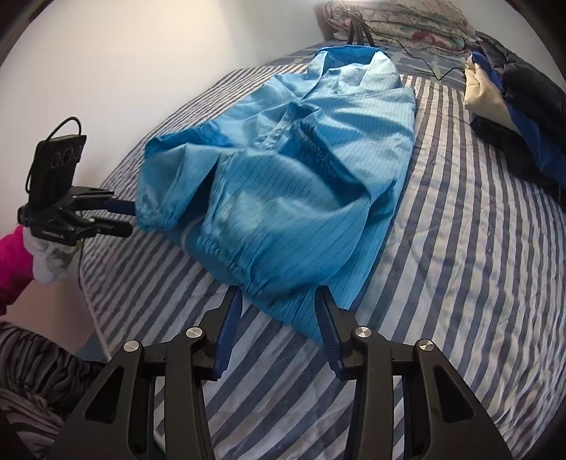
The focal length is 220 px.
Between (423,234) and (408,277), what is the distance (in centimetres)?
4.3

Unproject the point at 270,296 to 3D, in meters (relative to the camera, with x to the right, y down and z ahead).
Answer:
(-0.006, 0.040, 0.142)

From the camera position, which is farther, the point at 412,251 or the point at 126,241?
the point at 126,241

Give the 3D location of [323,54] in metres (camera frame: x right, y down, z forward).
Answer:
(0.096, -0.402, 0.348)

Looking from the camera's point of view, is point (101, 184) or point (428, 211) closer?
point (428, 211)

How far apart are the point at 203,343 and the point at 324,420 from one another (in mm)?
103

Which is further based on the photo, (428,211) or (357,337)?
(428,211)

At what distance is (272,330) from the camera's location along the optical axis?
14.6 cm

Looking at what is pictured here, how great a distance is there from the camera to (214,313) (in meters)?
0.09

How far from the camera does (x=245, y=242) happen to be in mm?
138

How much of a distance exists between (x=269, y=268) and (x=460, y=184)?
21.7 centimetres

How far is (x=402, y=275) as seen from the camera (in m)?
0.14

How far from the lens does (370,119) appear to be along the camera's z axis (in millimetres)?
224

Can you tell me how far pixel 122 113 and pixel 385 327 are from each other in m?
0.66

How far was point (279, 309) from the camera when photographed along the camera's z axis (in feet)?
0.47

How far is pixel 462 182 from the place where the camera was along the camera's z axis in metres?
0.17

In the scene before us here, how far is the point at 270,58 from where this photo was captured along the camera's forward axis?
2.210ft
